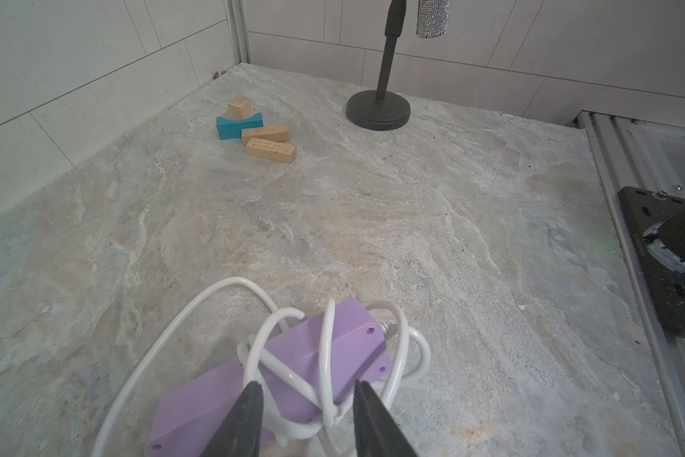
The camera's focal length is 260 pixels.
Robot self-check: advance 30 centimeters in gripper direction; still short of the teal block @ (228, 127)? (Y/N) Answer: Y
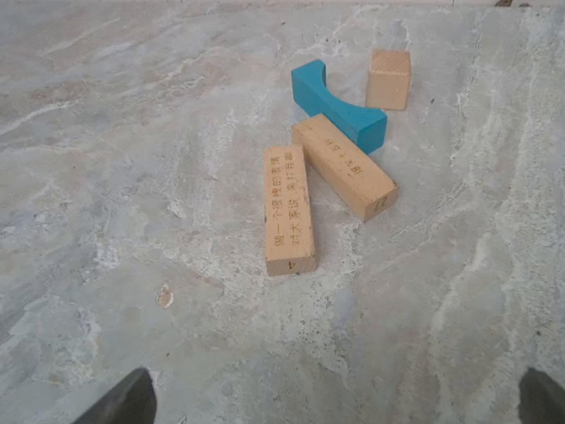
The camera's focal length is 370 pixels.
Robot self-check: advance 7 centimeters in gripper direction; still short of the teal block @ (360, 121)? (Y/N) Answer: Y
